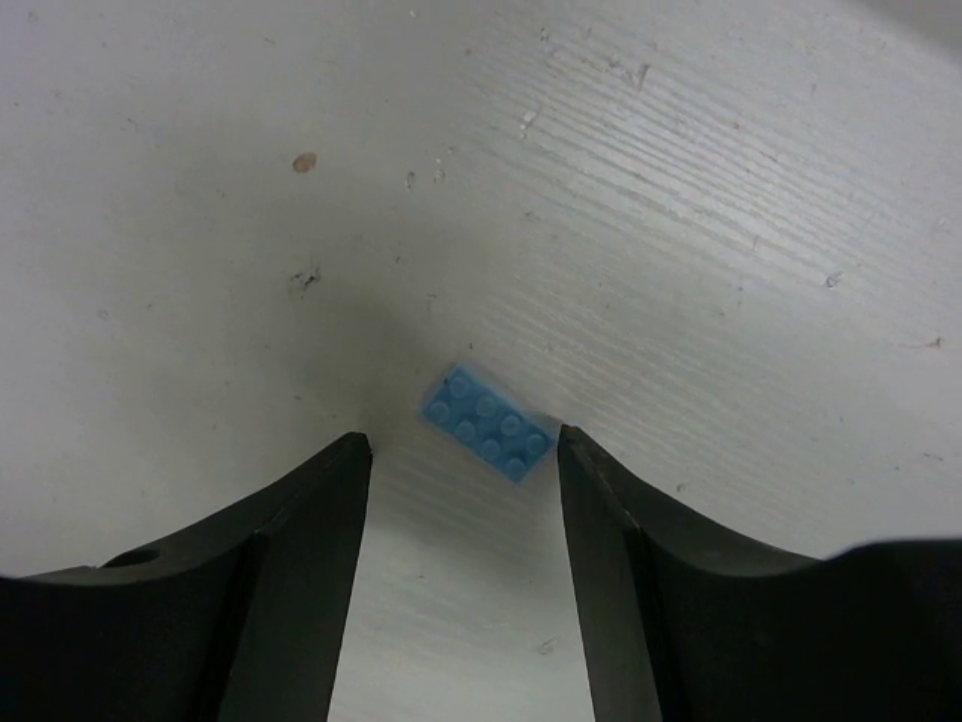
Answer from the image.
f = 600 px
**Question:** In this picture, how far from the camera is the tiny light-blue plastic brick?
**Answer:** 6 inches

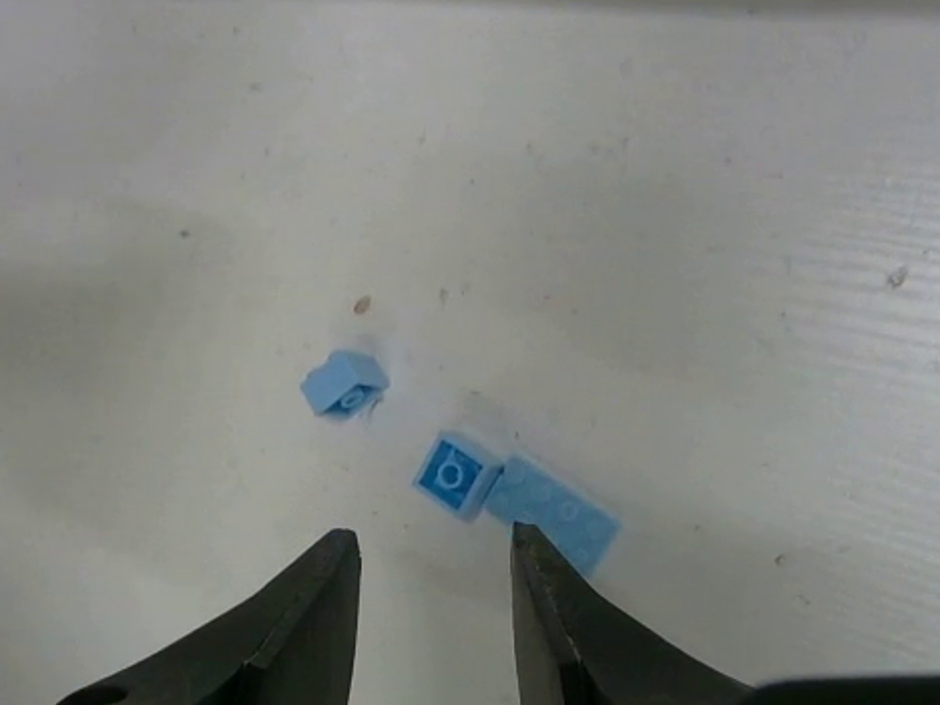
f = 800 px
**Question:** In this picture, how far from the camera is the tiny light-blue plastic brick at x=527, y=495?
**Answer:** 8 inches

